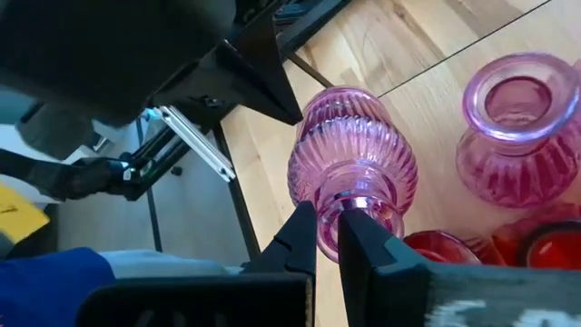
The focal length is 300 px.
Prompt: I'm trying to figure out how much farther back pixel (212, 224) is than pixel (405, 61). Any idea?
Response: roughly 134.5 cm

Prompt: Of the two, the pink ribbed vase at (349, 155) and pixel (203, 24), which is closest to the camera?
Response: pixel (203, 24)

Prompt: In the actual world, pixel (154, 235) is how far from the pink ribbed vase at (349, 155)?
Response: roughly 217.9 cm

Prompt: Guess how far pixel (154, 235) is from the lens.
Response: roughly 200.2 cm

